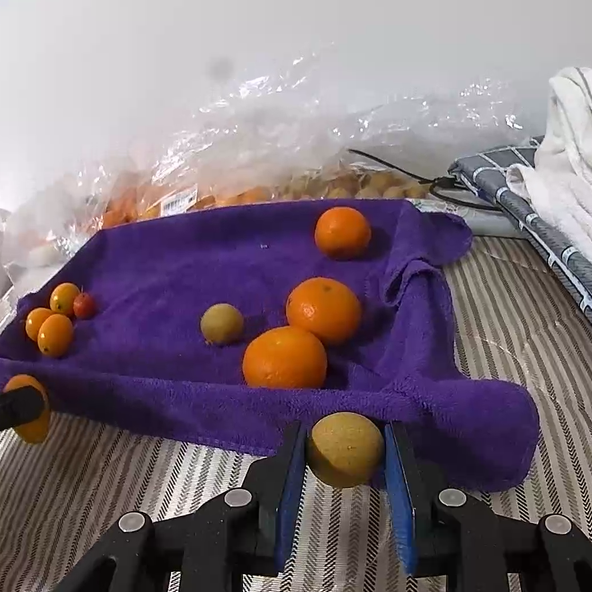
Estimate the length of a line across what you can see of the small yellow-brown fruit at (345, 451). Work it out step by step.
Actual span ≈ 2.5 cm
Endpoints: (345, 412), (345, 488)
Span in pixels = 488 - 412 = 76 px
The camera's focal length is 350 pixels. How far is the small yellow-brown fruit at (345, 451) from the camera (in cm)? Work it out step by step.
Distance = focal length · actual span / span in pixels = 350 · 2.5 / 76 = 11.5 cm
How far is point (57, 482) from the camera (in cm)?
14.0
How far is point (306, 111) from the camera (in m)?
0.321
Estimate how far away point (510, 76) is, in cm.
29.6
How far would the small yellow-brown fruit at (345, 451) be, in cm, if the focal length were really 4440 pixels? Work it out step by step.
Distance = focal length · actual span / span in pixels = 4440 · 2.5 / 76 = 146.1 cm
